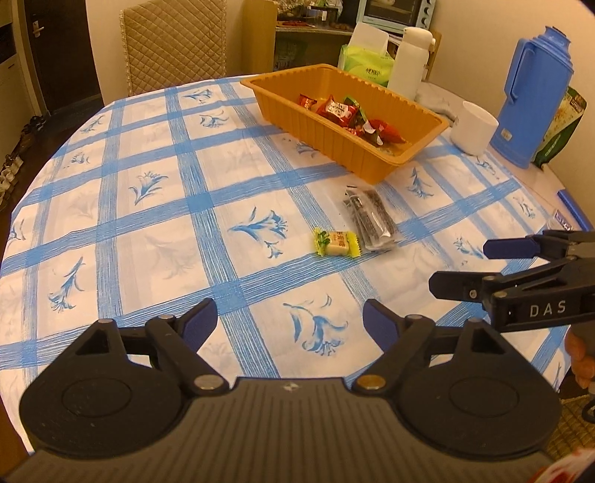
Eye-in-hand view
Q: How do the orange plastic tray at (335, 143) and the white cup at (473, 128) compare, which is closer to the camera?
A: the orange plastic tray
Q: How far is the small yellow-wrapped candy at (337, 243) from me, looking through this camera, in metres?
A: 0.270 m
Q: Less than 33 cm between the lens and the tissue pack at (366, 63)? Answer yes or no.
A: no
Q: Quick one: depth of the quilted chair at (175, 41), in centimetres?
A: 85.2 cm
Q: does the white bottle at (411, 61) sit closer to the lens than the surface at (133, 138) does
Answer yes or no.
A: no
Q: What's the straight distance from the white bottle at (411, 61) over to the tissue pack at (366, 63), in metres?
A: 0.122 m
